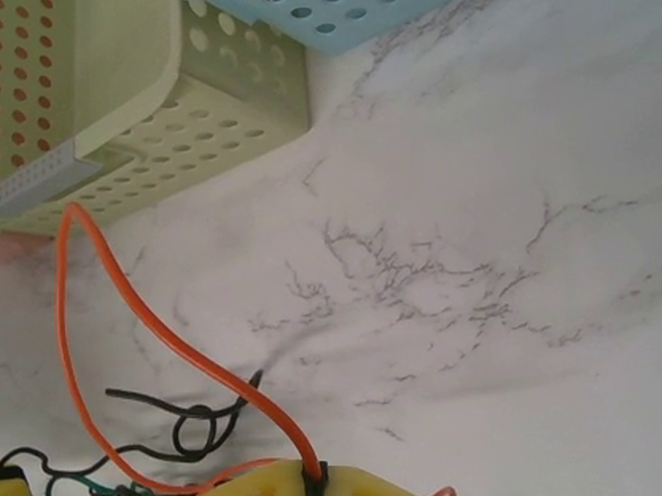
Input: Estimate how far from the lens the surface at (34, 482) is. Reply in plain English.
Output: I'd estimate 14.8 inches.
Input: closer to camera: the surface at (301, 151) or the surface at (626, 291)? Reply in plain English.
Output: The surface at (626, 291), by the look of it.
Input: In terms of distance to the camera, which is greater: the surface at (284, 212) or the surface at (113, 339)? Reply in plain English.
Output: The surface at (113, 339) is further.
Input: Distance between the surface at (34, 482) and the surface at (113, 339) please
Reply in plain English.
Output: roughly 4.5 inches
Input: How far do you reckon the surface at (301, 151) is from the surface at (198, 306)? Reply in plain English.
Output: The distance is about 3.7 inches.
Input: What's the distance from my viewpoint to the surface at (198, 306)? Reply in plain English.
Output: 12.2 inches, roughly.
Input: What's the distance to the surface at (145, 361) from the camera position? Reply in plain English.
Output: I'd say 12.9 inches.
